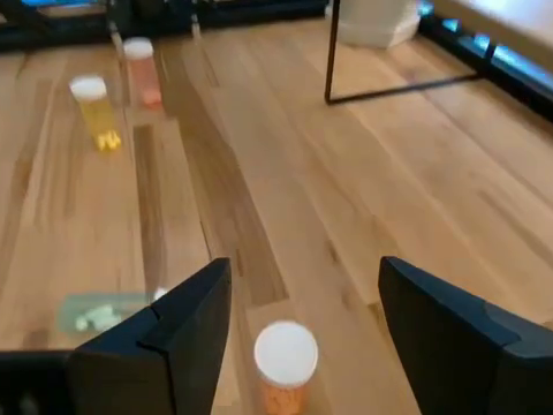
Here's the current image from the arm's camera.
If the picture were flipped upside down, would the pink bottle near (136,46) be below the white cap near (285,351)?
Yes.

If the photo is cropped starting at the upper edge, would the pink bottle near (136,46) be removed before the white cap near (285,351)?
Yes.

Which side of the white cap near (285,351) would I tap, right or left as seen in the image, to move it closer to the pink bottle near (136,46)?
Right.

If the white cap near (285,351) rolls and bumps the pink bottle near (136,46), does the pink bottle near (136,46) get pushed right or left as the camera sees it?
Left.

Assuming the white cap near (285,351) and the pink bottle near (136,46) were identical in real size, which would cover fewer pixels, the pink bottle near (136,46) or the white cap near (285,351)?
The pink bottle.

